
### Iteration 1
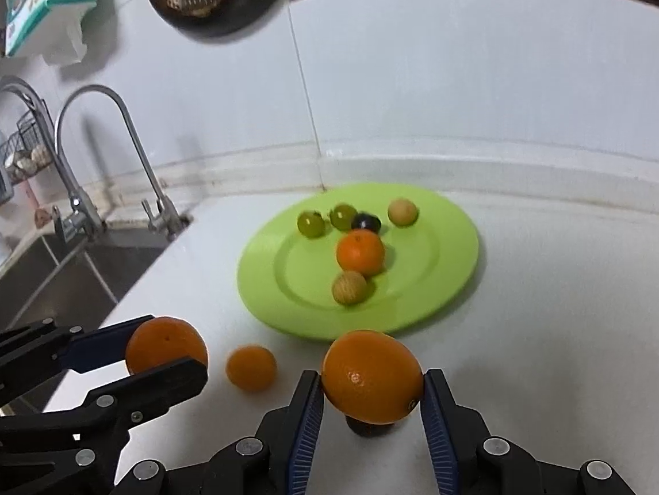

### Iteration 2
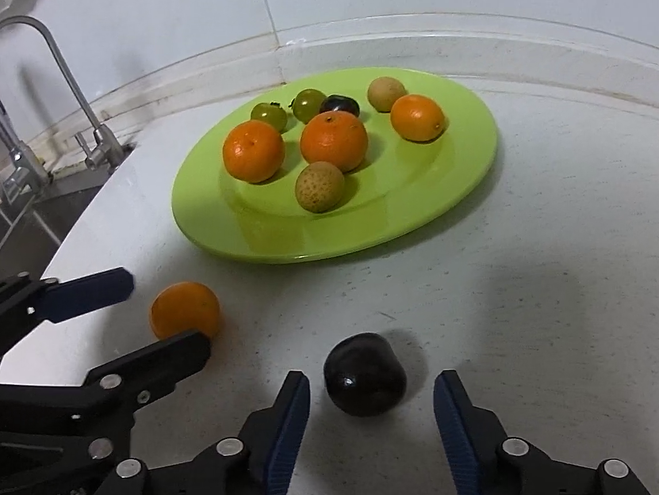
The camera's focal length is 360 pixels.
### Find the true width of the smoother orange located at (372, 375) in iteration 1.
3cm

